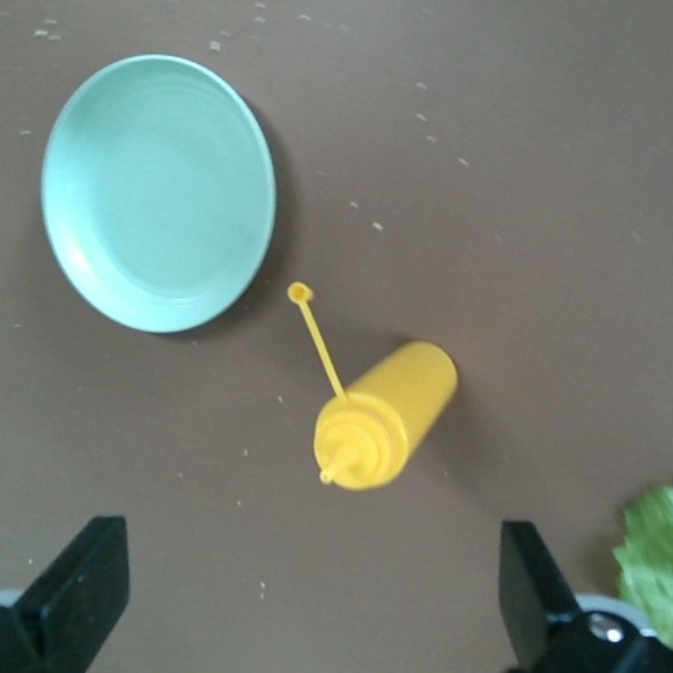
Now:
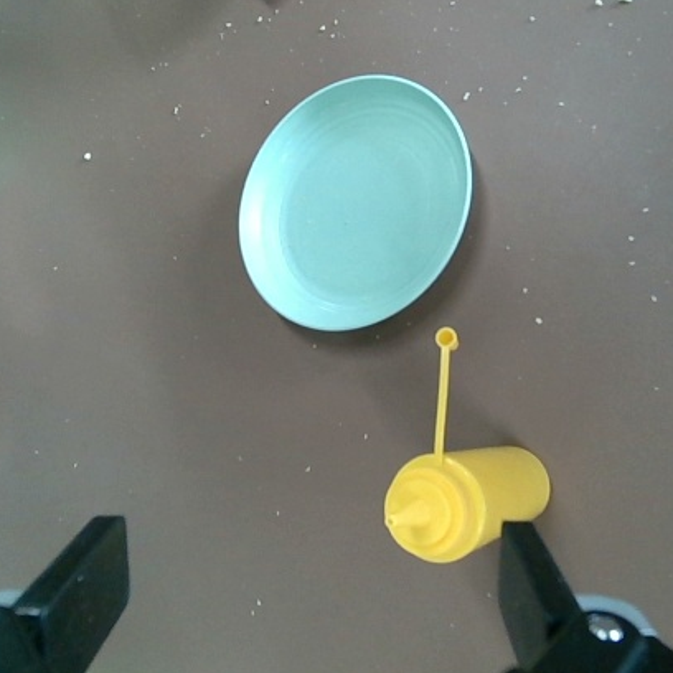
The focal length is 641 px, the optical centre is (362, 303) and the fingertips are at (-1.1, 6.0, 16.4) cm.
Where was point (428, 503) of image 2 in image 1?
[351, 443]
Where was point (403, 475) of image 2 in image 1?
[321, 428]
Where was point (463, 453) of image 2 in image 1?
[364, 379]
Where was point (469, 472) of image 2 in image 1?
[375, 397]
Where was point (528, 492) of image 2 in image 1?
[436, 379]
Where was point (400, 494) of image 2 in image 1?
[324, 446]
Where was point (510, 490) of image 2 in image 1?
[419, 388]
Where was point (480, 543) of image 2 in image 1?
[412, 448]
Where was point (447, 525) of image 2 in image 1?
[376, 452]
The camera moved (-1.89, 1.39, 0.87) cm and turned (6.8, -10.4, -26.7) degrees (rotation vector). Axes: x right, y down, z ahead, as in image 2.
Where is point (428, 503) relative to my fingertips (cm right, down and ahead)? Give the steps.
Match in image 1: (351, 443)
Lens distortion: small
Without the rotation = (351, 443) rotated by (-6.8, 10.4, 26.7) degrees = (383, 530)
Disparity in x = 383 - 428 = -45 px
Pixels from centre = 383 - 362 = 21 px
Depth = (focal length * move right - pixels from centre * move ahead) / disparity = (641 * (-1.89) - 21 * 0.87) / (-45) = (-1211.49 - 18.27) / (-45) = -1229.76 / (-45) = 27.3 cm
Right of the camera = (x - centre x) * depth / focal length = (428 - 362) * 27.3 / 641 = 2.8 cm
Down from the camera = (y - centre y) * depth / focal length = (503 - 303) * 27.3 / 641 = 8.5 cm
From the fingertips = (right, down, depth) - fingertips = (2.8, 8.5, 27.3) - (-1.1, 6.0, 16.4) = (3.9, 2.5, 10.9) cm
Between the fingers? no
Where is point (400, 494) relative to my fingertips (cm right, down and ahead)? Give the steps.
Match in image 1: (324, 446)
Lens distortion: small
Without the rotation = (324, 446) rotated by (-6.8, 10.4, 26.7) degrees = (357, 518)
Disparity in x = 357 - 400 = -43 px
Pixels from centre = 357 - 362 = -5 px
Depth = (focal length * move right - pixels from centre * move ahead) / disparity = (641 * (-1.89) - (-5) * 0.87) / (-43) = (-1211.49 - (-4.35)) / (-43) = -1207.14 / (-43) = 28.1 cm
Right of the camera = (x - centre x) * depth / focal length = (400 - 362) * 28.1 / 641 = 1.7 cm
Down from the camera = (y - centre y) * depth / focal length = (494 - 303) * 28.1 / 641 = 8.4 cm
From the fingertips = (right, down, depth) - fingertips = (1.7, 8.4, 28.1) - (-1.1, 6.0, 16.4) = (2.8, 2.4, 11.7) cm
Between the fingers? no
